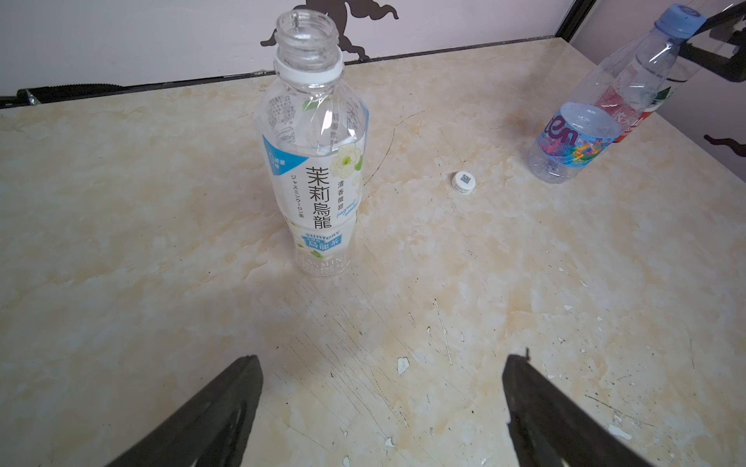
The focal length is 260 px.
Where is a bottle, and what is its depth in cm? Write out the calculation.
Pixel: (312, 114)
Endpoints: (267, 154), (367, 128)
Span in pixels = sqrt((367 - 267)**2 + (154 - 128)**2) = 103 px
Actual span ~ 5.4 cm
Distance from the camera = focal length * actual span / span in pixels = 260 * 5.4 / 103 = 13.6 cm
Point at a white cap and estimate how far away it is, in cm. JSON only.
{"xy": [462, 182], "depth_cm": 34.7}
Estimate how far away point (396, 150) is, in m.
0.377
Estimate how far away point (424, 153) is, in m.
0.381
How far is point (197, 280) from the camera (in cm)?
25.6
